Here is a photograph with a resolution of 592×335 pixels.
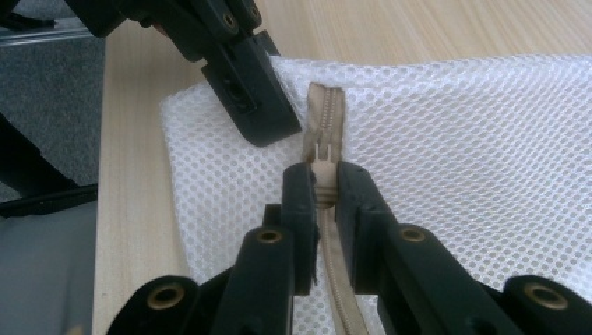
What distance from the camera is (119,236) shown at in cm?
14.9

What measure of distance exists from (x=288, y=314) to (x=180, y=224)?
0.12 metres

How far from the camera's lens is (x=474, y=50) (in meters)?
0.20

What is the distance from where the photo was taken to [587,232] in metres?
0.15

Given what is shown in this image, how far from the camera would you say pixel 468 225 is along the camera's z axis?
14.8cm

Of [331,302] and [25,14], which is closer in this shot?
[331,302]

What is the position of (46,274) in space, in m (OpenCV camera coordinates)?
(-0.169, 0.073, 0.204)

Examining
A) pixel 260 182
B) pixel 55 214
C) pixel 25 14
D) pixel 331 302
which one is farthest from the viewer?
pixel 25 14

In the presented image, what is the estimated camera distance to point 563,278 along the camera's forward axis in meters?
0.14

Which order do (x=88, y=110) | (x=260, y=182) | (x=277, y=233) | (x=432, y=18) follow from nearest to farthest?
(x=277, y=233) → (x=260, y=182) → (x=432, y=18) → (x=88, y=110)

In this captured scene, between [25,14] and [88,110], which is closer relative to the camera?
[88,110]

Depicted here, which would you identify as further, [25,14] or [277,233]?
[25,14]

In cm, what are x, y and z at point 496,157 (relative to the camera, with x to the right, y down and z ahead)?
(10.2, -0.5, 15.4)

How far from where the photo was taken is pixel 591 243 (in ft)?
0.47

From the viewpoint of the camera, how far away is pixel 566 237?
145mm

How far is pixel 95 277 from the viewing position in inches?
5.56

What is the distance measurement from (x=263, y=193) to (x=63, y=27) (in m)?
1.43

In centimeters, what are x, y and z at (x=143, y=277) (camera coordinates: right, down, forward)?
(-7.2, 5.2, 14.2)

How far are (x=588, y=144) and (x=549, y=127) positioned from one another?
0.02m

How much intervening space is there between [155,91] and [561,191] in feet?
0.75

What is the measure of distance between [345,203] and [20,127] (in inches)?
50.77

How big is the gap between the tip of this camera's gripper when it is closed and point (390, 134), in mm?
56

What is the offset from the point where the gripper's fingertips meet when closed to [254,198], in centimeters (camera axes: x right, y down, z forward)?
(-2.9, 0.9, 3.7)

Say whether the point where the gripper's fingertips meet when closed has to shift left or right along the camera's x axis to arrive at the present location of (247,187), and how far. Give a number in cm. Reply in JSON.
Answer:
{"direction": "left", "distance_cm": 3.2}

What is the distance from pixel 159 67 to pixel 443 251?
0.613 feet

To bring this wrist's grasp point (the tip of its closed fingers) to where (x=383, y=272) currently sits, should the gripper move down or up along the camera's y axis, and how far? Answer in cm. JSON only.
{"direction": "down", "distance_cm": 1.9}

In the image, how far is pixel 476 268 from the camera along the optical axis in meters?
0.14
